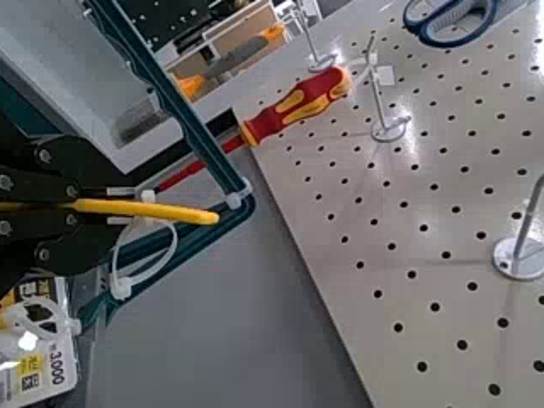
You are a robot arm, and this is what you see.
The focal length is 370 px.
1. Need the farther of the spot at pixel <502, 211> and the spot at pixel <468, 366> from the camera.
The spot at pixel <502, 211>.
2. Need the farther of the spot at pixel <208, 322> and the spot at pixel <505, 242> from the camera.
The spot at pixel <208, 322>.
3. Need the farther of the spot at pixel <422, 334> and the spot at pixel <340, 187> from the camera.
The spot at pixel <340, 187>.
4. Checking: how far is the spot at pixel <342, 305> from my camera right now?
27.9 cm.
